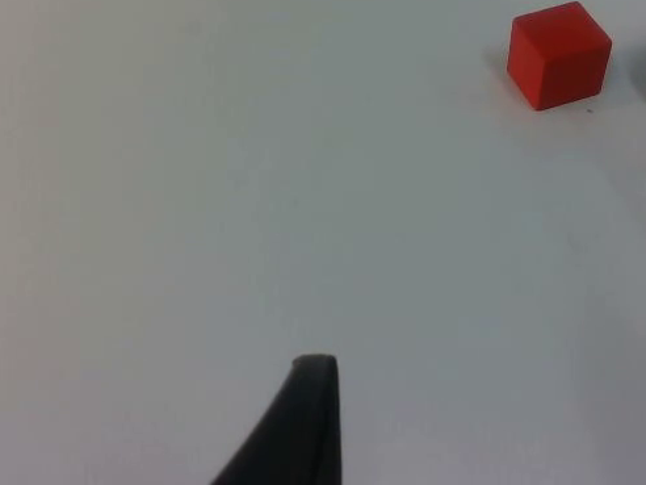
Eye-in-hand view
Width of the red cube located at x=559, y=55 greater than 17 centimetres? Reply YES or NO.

NO

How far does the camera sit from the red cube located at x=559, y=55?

Maybe 20.6 inches.

